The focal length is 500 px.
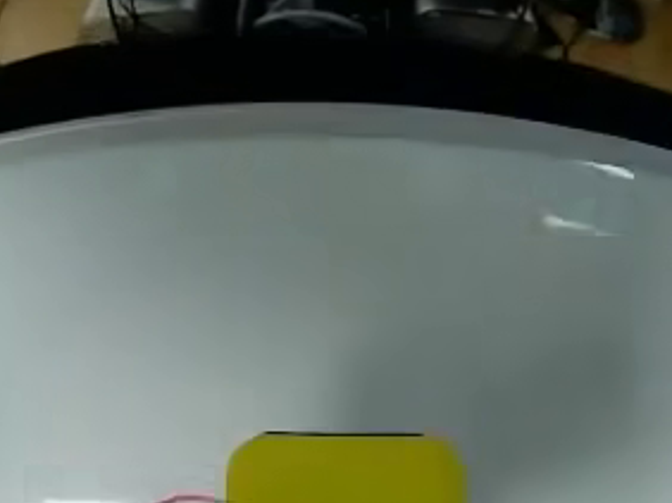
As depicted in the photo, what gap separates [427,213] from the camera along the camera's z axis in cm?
18.8

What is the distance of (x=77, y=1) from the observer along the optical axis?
116.3cm

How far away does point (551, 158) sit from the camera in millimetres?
200

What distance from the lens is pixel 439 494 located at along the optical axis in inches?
3.30

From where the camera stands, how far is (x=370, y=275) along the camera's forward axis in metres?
0.180

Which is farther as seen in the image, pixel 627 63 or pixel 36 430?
pixel 627 63

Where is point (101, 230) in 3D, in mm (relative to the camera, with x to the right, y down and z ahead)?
(-90, -12, 180)

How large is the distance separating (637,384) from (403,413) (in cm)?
10.1

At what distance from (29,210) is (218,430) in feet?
0.395

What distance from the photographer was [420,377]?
0.558ft

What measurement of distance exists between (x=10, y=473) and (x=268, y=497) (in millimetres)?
136

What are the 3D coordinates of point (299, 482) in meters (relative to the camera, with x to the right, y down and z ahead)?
(-0.007, 0.042, 0.085)

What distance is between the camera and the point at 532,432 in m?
0.166

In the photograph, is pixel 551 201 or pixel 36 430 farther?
pixel 551 201

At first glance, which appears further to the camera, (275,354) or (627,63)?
(627,63)

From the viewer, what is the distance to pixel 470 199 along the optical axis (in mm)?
191

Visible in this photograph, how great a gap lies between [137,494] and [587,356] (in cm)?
17.8

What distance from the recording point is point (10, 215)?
0.593 feet

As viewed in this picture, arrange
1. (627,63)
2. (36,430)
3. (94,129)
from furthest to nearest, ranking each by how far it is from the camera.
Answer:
1. (627,63)
2. (94,129)
3. (36,430)

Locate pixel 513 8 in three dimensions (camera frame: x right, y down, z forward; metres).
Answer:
(0.297, -0.438, 0.766)

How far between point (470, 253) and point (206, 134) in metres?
0.112

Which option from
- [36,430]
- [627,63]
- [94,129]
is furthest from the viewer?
[627,63]

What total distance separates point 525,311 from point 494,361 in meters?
0.023
